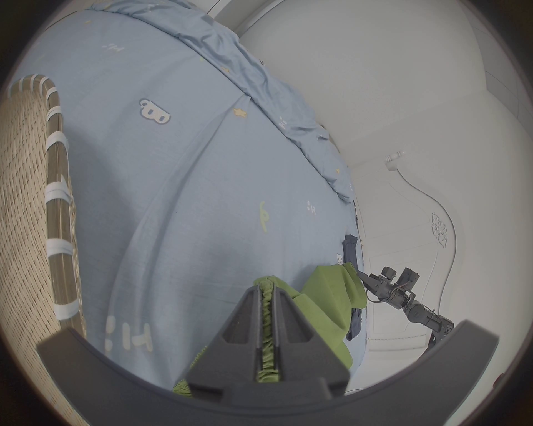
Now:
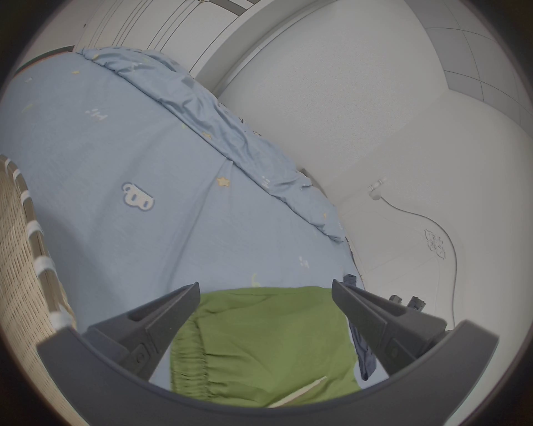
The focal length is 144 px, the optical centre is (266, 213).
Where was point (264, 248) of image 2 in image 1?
[275, 182]
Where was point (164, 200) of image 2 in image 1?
[180, 117]
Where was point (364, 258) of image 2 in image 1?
[367, 225]
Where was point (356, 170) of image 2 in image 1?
[376, 137]
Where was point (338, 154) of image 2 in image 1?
[361, 116]
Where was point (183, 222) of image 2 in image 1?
[198, 138]
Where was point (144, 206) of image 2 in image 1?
[160, 120]
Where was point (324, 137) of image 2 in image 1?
[349, 95]
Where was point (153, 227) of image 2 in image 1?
[167, 138]
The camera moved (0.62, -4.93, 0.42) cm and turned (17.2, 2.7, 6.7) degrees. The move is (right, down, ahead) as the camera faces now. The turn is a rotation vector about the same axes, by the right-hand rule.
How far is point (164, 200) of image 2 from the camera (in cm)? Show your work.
Same point in image 1: (180, 117)
Lens distortion: too large to triangulate
Depth by eye ≈ 18.5 cm
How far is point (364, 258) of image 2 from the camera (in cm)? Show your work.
Same point in image 1: (367, 225)
Lens distortion: too large to triangulate
Depth by eye ≈ 89.4 cm
